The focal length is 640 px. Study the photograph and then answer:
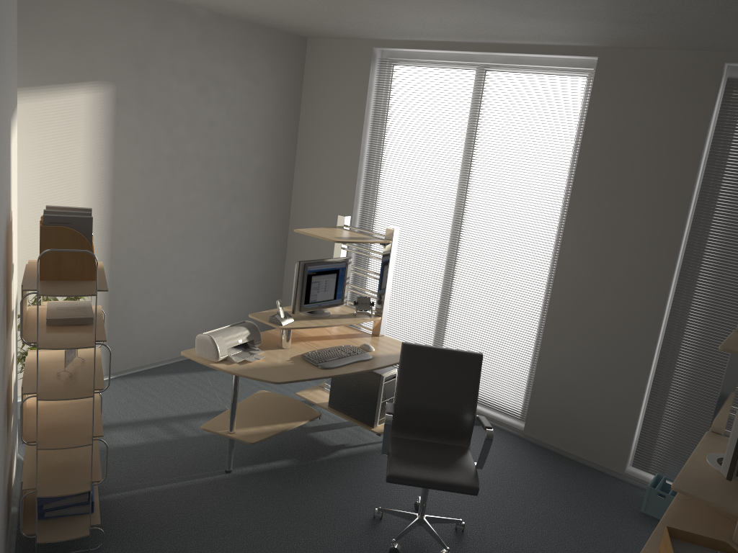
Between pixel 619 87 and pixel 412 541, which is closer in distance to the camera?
pixel 412 541

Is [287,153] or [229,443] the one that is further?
[287,153]

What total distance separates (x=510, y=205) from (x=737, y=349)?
2.45m

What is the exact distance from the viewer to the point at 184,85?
5.13 meters

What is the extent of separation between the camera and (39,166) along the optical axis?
173 inches

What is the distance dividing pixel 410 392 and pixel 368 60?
323 centimetres

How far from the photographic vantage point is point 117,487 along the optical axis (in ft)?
12.5

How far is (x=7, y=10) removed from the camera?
2.71 meters

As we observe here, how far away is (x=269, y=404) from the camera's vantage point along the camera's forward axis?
14.8 feet

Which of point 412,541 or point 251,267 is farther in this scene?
point 251,267

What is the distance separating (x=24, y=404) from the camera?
3098mm

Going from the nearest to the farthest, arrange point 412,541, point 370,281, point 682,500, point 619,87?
1. point 682,500
2. point 412,541
3. point 619,87
4. point 370,281

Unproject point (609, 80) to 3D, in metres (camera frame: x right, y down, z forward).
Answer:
(1.67, -1.36, 4.43)

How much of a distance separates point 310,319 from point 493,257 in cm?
172

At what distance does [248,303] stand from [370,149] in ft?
6.29

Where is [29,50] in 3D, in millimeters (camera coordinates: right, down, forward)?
(-2215, -1478, 4167)

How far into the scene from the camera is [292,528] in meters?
3.64

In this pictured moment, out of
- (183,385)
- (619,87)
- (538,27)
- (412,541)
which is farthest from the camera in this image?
(183,385)

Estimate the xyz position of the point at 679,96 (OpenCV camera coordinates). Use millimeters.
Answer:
(2033, -1180, 4177)

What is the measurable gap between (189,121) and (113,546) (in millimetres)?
3319

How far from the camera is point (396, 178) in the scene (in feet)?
19.1

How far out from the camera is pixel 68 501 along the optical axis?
3.28m

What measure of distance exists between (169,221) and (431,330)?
7.95 ft
